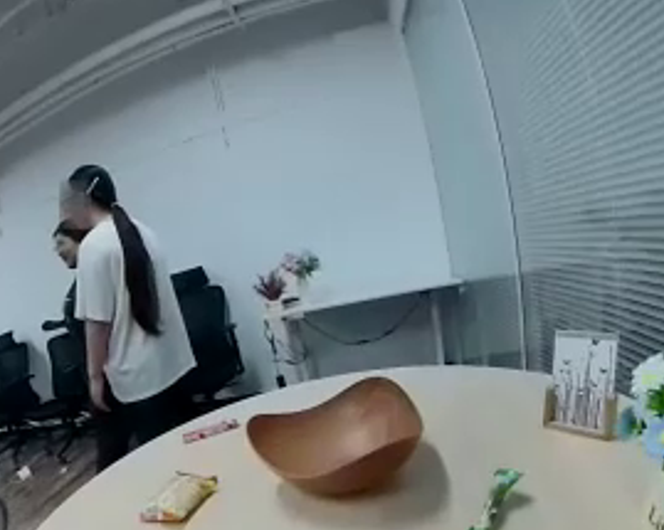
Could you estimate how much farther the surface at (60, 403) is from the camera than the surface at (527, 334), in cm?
133

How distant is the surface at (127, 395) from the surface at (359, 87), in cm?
240

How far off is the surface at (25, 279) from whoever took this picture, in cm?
296

